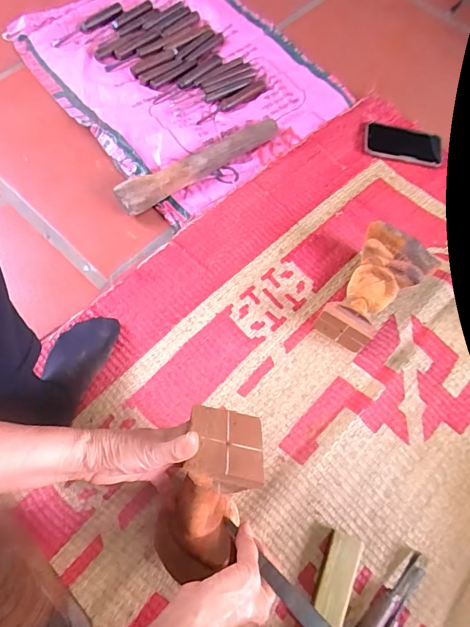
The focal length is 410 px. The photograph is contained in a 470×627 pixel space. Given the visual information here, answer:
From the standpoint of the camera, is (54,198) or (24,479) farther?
(54,198)

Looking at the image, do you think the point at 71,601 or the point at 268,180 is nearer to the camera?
the point at 71,601

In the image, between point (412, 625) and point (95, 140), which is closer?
point (412, 625)

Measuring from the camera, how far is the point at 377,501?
0.549m

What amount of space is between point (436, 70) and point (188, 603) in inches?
36.93

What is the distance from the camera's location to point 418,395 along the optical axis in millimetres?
608

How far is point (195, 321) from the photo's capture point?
63.4 cm

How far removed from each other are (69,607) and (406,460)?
0.457m

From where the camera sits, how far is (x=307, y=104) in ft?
2.626

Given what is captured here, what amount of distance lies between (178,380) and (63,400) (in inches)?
6.19

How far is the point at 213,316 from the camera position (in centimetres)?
63.6

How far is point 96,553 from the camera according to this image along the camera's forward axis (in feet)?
1.690

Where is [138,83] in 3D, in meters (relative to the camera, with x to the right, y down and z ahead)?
(-0.190, -0.453, 0.810)

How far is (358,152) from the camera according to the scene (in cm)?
75.9

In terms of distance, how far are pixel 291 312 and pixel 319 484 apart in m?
0.250

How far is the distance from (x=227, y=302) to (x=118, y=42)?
2.010 ft

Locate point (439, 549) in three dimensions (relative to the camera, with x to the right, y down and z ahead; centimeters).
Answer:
(26.1, 30.1, 52.4)

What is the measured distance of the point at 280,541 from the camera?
0.526 meters

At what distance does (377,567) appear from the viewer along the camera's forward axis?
520 mm

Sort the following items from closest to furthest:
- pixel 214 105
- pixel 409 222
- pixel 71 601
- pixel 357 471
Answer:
1. pixel 71 601
2. pixel 357 471
3. pixel 409 222
4. pixel 214 105

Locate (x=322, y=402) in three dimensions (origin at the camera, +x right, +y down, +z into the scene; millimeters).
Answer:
(128, 129, 597)

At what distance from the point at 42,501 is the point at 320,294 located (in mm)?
490

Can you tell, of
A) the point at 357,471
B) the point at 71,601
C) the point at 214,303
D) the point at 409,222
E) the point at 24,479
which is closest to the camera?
the point at 24,479
